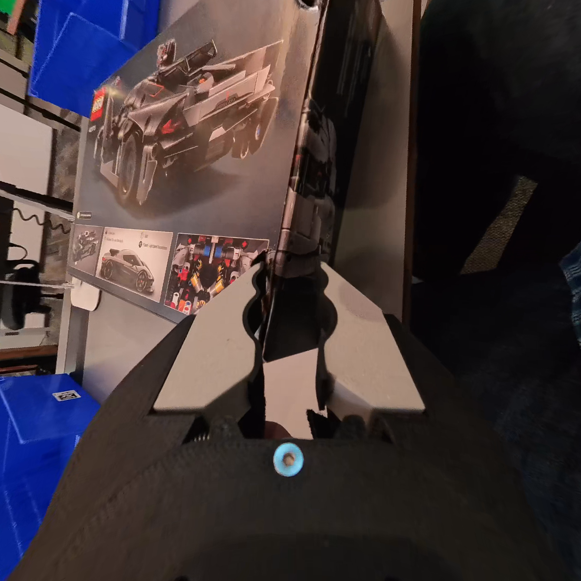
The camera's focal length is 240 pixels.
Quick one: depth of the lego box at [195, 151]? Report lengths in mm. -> Maybe 188 mm.
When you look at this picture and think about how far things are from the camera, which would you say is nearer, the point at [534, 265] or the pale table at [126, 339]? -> The point at [534, 265] is nearer.
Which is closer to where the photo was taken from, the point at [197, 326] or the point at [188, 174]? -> The nearer one is the point at [197, 326].
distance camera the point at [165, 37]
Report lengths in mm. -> Its depth is about 223 mm.
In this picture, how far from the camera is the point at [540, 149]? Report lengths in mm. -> Depth: 214 mm.
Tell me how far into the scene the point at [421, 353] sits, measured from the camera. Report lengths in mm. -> Somewhere near 77 mm.
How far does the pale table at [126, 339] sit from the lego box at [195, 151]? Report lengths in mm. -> ~328 mm
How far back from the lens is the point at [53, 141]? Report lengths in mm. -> 3599 mm, roughly.
